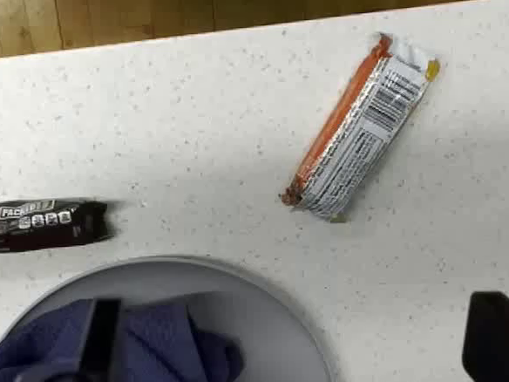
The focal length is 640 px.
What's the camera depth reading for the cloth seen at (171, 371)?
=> The camera is 15.3 inches from the cloth seen at (171, 371).
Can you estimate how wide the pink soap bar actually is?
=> I can't find the pink soap bar in this picture.
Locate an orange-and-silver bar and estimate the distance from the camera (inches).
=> (362, 129), 15.5 inches
